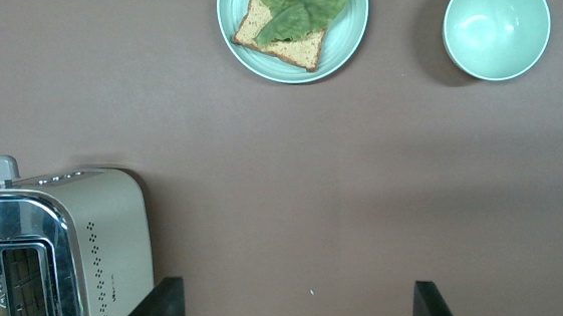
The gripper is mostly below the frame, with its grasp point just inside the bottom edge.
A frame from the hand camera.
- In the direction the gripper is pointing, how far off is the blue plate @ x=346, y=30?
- 37.7 centimeters
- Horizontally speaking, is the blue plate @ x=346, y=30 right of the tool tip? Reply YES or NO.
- YES
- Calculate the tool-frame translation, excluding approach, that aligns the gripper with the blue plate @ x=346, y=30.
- 4.0 centimeters to the right, 19.7 centimeters up
